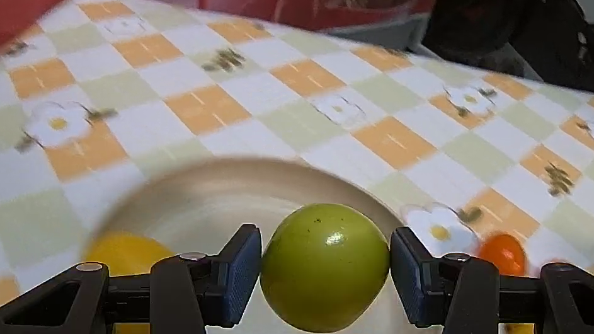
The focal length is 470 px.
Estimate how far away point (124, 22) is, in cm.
47.7
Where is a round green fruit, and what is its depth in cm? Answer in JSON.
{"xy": [324, 271], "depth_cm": 14.2}
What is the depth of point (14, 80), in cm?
35.8
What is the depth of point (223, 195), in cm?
29.5
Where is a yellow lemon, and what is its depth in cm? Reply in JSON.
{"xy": [128, 254], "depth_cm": 19.6}
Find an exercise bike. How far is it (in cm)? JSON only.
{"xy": [484, 10], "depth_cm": 140.3}
